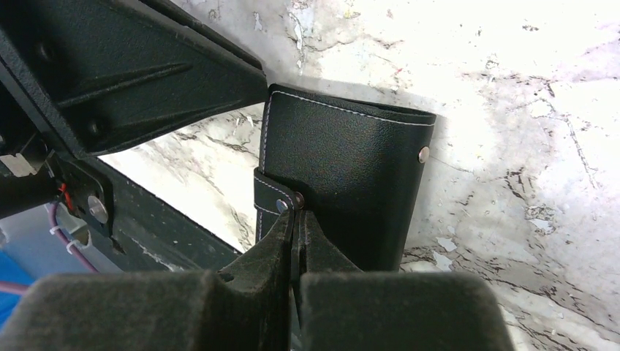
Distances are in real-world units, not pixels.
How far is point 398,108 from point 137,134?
0.360 ft

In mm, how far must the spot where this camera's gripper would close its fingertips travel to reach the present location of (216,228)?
106

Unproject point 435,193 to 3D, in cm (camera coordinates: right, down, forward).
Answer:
(5.4, 0.7, 13.9)

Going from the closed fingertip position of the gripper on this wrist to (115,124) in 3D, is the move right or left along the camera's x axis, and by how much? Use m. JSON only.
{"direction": "left", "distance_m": 0.075}

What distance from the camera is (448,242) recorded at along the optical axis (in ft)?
0.474

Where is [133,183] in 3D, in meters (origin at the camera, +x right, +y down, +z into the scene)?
(-0.154, 0.005, 0.270)

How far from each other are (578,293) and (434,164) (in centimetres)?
7.5

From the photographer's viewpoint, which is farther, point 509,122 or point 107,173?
point 107,173

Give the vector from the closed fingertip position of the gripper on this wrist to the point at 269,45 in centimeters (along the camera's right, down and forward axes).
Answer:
(-1.4, -8.3, 0.6)

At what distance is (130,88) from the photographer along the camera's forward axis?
12.4 centimetres

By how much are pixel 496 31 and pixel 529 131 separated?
37 millimetres

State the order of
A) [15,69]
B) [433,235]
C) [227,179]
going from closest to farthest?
[15,69]
[433,235]
[227,179]

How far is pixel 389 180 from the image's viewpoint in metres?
0.130

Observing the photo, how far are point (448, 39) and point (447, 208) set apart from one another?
6.9 cm

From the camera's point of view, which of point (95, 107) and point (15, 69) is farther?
point (95, 107)

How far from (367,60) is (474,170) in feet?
0.207

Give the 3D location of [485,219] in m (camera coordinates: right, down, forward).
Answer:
(0.073, 0.017, 0.132)

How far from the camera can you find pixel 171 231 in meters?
0.265

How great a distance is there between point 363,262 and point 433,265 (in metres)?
0.035

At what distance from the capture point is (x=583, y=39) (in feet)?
0.322

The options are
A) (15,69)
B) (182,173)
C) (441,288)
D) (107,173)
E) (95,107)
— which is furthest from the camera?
(107,173)

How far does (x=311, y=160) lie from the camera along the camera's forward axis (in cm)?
14.6

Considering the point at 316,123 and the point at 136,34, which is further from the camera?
the point at 316,123

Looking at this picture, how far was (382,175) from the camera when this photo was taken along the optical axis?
13.0 cm

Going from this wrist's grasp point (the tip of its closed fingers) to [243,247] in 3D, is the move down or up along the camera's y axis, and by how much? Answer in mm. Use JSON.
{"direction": "down", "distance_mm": 31}

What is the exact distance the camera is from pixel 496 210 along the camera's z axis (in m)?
0.129

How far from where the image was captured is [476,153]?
125 mm
